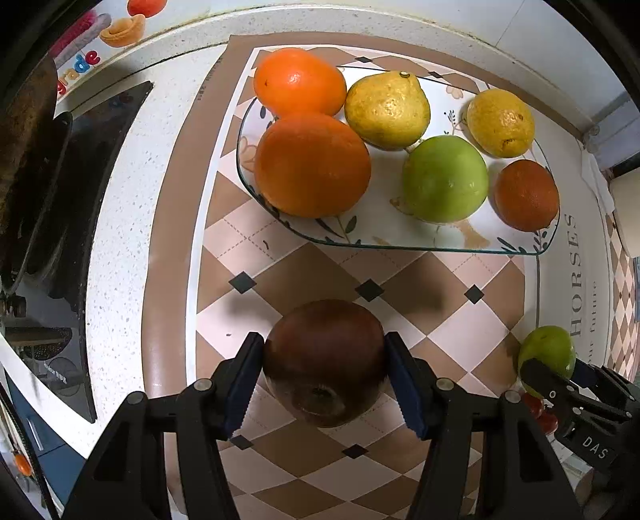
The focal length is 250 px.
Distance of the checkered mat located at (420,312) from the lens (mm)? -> Roughly 152 mm.
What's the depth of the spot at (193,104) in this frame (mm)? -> Roughly 172 mm.
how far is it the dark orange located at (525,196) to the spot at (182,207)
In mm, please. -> Roughly 244 mm.
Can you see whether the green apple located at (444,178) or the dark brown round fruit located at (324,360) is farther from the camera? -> The green apple.
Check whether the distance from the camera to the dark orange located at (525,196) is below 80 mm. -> Nope.
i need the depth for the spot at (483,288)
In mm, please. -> Roughly 155 mm.
